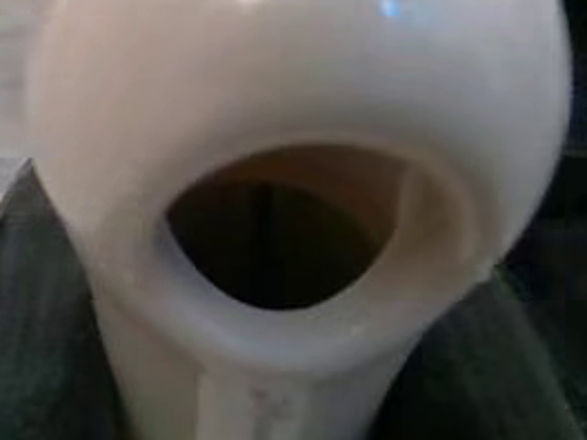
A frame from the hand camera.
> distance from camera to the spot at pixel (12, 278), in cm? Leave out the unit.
6.4
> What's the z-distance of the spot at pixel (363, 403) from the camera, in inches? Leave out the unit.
2.6
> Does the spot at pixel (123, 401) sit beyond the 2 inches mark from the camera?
yes
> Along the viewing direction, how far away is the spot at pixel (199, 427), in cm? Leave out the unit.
6.4
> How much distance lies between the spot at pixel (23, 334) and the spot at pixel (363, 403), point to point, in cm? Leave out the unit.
2.4
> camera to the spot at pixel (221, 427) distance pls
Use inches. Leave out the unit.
2.5
